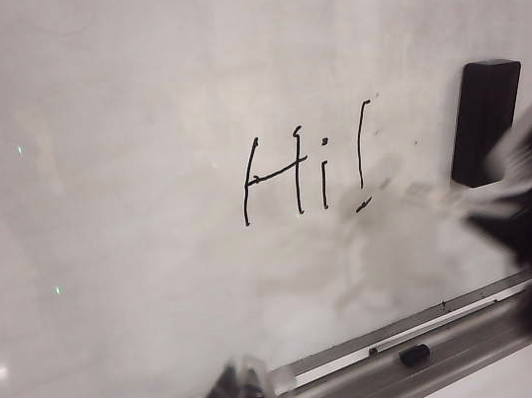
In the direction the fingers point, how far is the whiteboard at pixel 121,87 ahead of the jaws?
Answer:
Approximately 240 millimeters
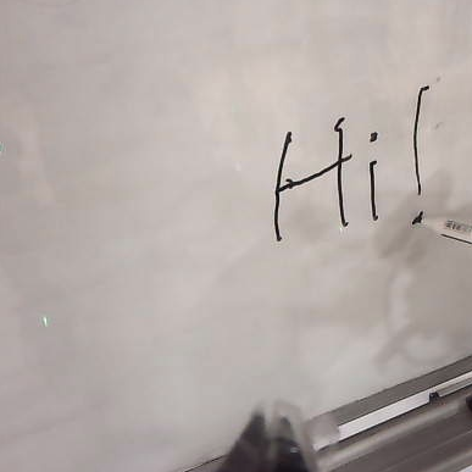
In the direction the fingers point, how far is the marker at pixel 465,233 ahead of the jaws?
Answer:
Approximately 279 millimeters
